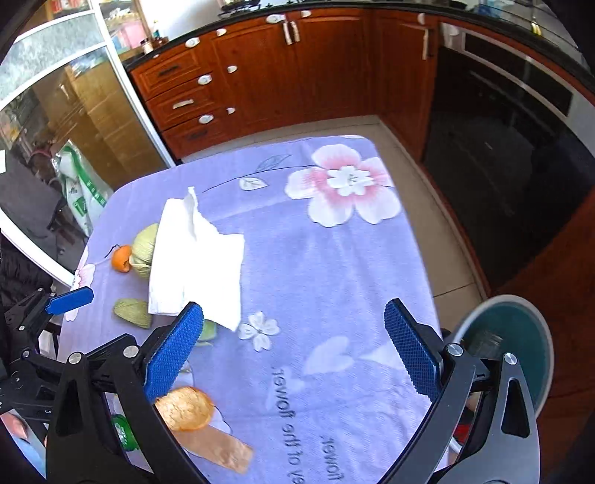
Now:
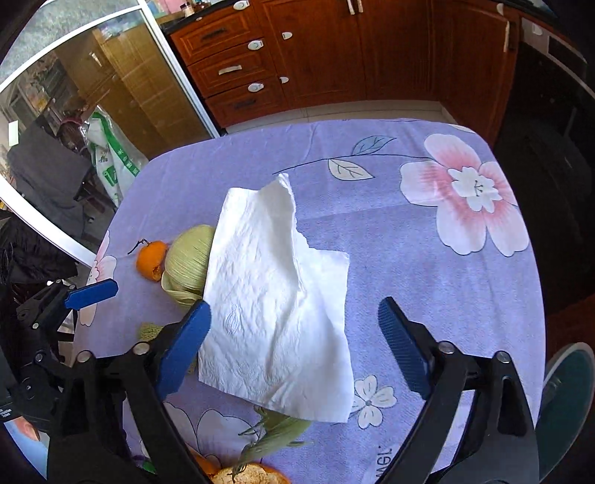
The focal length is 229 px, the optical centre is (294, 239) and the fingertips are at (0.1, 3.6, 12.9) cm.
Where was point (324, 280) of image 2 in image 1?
[225, 251]
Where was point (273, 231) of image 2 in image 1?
[187, 219]
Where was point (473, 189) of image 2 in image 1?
[346, 181]
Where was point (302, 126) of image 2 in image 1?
[227, 154]
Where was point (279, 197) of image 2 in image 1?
[188, 200]
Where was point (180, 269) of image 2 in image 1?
[141, 249]
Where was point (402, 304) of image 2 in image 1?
[279, 263]
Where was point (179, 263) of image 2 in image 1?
[140, 245]
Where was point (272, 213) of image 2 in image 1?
[188, 210]
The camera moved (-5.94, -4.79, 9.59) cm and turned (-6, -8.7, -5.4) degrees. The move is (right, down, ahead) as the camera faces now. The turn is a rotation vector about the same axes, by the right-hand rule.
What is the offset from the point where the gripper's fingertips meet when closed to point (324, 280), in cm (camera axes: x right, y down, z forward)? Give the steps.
Same point in image 1: (225, 251)
Lens distortion: small
Without the rotation = (225, 251) rotated by (6, 8.7, 5.4) degrees = (262, 222)
Disparity in x = 262 - 324 = -62 px
Pixels from centre = 262 - 294 = -32 px
Depth = (focal length × move right - pixels from centre × move ahead) / disparity = (229 × (-5.94) - (-32) × 9.59) / (-62) = (-1360.26 - (-306.88)) / (-62) = -1053.38 / (-62) = 17.0 cm
Right of the camera = (x - centre x) × depth / focal length = (324 - 294) × 17.0 / 229 = 2.2 cm
Down from the camera = (y - centre y) × depth / focal length = (280 - 239) × 17.0 / 229 = 3.0 cm
Offset = (right, down, depth) - fingertips = (2.2, 3.0, 17.0) - (0.1, 3.6, 12.9) = (2.1, -0.6, 4.1) cm
If I closed now, would that point be between the fingertips? no
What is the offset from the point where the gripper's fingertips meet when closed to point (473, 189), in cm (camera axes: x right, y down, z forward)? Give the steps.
Same point in image 1: (346, 181)
Lens distortion: too large to triangulate
Estimated depth ≈ 17.7 cm
Right of the camera ≈ 18.3 cm
Down from the camera ≈ -5.1 cm
Offset = (right, down, depth) - fingertips = (18.3, -5.1, 17.7) - (0.1, 3.6, 12.9) = (18.2, -8.7, 4.8) cm
If I closed now, would that point be between the fingertips? no
